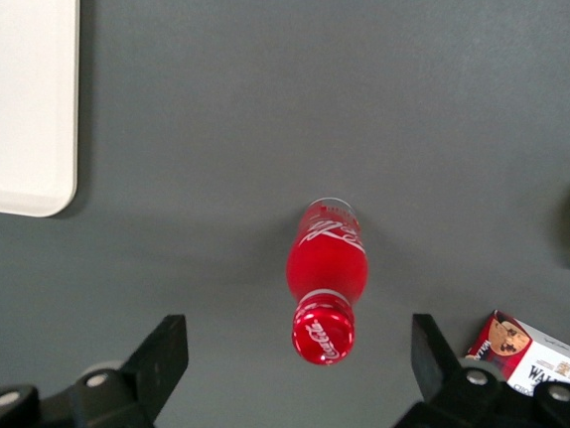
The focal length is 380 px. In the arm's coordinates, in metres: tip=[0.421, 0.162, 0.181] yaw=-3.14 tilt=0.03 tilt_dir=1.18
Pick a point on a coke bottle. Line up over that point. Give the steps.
Coke bottle: at (327, 266)
Where the gripper would land: (304, 264)
Gap right in the image ≈ 0.013 m
Gap up in the image ≈ 0.000 m
Image right, in the arm's axes = (cos(yaw), sin(yaw)) = (cos(-3.14), sin(-3.14)) = (-1.000, -0.002)
Image up, in the arm's axes = (-sin(yaw), cos(yaw)) = (0.002, -1.000)
Move = gap right × image right + gap up × image up = 0.013 × (-1.000, -0.002) + 0.000 × (0.002, -1.000) = (-0.013, 0.000) m
Target = tip + move = (0.421, 0.162) + (-0.013, 0.000) = (0.408, 0.162) m
Distance to move = √((-0.013)² + 0.000²) = 0.013 m
Lined up to begin with (within 0.02 m)? 0.013 < 0.02, so yes
